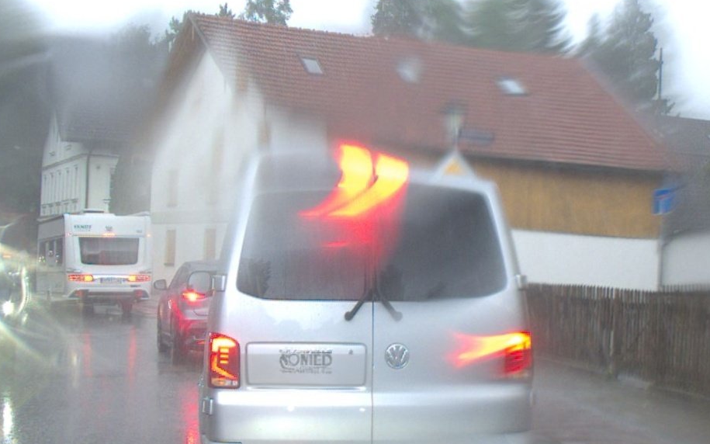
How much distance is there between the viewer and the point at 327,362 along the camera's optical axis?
21.7 ft

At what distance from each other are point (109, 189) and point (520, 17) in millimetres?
44170

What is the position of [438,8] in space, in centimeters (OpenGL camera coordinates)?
(142, 346, -2146)

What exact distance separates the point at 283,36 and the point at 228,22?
1954mm

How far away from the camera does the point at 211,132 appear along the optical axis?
144ft

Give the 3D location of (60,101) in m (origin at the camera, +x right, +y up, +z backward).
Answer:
(-14.86, 5.82, -64.02)

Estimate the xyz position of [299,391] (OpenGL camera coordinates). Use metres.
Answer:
(-0.30, -0.86, -6.64)

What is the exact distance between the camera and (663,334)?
13.6 m

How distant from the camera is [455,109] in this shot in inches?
1680

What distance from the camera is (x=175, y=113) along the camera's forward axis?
154 feet

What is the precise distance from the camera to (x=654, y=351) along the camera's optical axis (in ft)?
45.2

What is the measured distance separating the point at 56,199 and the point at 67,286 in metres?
39.3

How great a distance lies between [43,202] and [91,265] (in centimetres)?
4284

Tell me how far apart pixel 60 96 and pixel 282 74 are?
26.4 meters

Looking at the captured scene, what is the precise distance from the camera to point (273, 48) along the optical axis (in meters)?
42.7

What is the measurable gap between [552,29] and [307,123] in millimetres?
18253

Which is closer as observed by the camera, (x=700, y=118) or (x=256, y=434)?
(x=256, y=434)

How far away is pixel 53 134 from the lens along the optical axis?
235 feet

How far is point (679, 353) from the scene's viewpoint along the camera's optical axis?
13158 mm
